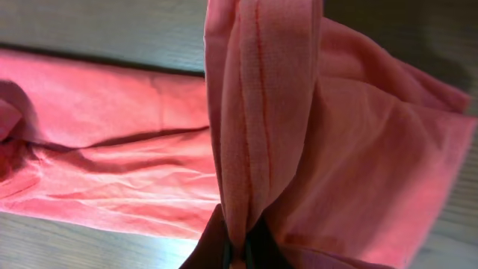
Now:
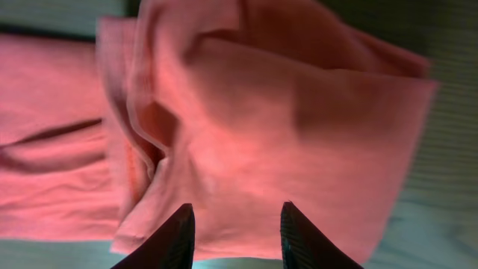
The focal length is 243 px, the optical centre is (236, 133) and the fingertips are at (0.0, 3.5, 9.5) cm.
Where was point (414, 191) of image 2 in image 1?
[448, 224]
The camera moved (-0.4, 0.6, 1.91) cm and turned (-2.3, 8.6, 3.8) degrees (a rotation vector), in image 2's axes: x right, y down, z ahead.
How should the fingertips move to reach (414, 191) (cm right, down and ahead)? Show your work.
Match in image 1: (448, 224)
Lens distortion: small
Corrected for the turn = (448, 224) rotated by (2.3, -8.6, -3.8) degrees = (393, 193)
Disparity in x = 393 - 414 = -21 px
Pixels from centre = 393 - 236 = 157 px
Depth = (focal length * move right - pixels from centre * move ahead) / disparity = (243 * (-0.4) - 157 * 1.91) / (-21) = (-97.2 - 299.87) / (-21) = -397.07 / (-21) = 18.9 cm
Right of the camera ~ 14.0 cm
Down from the camera ~ 4.6 cm
Offset = (right, down, depth) - fingertips = (14.0, 4.6, 18.9) - (0.0, 3.5, 9.5) = (14.0, 1.1, 9.4) cm
Between the fingers? no
